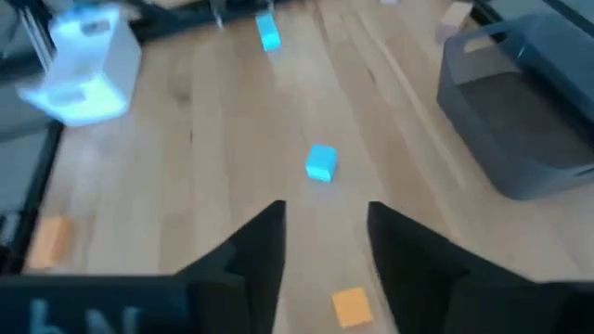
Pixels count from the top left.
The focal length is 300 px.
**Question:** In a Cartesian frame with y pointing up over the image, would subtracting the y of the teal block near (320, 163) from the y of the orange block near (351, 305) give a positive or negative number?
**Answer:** Negative

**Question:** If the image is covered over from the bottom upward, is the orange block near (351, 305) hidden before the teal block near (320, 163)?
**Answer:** Yes

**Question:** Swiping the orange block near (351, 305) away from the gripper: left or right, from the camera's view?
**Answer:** Right

